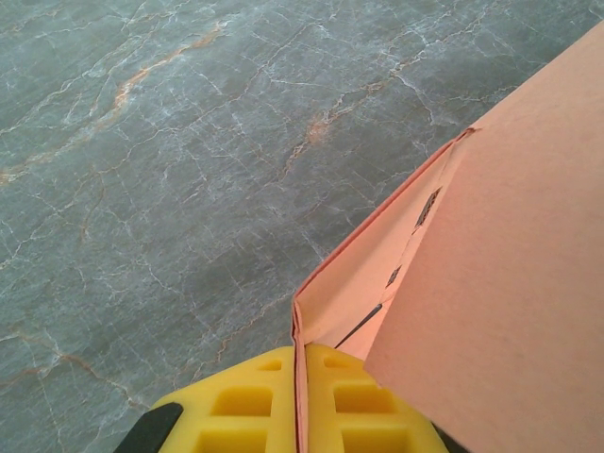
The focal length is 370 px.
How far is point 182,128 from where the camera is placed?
198 mm

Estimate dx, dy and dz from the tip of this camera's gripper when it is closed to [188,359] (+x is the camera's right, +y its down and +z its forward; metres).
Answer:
(-0.045, 0.018, 0.054)

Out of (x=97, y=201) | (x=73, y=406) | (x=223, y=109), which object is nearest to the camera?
(x=73, y=406)

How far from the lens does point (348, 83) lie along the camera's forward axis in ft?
0.690

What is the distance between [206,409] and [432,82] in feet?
0.678

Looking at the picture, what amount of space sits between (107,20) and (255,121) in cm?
13.3

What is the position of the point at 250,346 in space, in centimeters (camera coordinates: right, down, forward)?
(-1.9, 4.8, 14.9)

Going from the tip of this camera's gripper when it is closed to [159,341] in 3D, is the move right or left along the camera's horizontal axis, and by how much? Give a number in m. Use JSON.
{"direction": "left", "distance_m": 0.057}

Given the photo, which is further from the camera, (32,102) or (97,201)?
(32,102)

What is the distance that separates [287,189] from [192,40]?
0.124m

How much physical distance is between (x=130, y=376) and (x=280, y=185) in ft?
0.342

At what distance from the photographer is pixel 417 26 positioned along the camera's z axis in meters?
0.230

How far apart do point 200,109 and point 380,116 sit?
0.098 metres

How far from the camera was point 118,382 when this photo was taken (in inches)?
5.66

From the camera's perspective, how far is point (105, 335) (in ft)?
0.498

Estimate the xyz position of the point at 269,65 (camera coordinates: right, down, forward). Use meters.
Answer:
(-0.016, -0.095, 0.218)

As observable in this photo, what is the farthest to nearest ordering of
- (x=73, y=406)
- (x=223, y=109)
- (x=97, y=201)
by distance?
(x=223, y=109) → (x=97, y=201) → (x=73, y=406)

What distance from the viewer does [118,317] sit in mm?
155

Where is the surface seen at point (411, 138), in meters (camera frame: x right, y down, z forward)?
(0.059, -0.046, 0.192)

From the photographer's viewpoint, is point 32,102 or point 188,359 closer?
point 188,359

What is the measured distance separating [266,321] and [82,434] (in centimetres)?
7.9

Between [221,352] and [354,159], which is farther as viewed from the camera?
[354,159]

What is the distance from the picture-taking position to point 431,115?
19.9 cm

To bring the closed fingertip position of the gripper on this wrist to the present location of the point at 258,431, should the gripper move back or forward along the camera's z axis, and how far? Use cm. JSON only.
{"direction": "back", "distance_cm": 3.6}

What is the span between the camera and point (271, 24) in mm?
234

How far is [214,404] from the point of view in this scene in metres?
0.066

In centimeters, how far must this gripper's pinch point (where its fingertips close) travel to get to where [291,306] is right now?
6.2
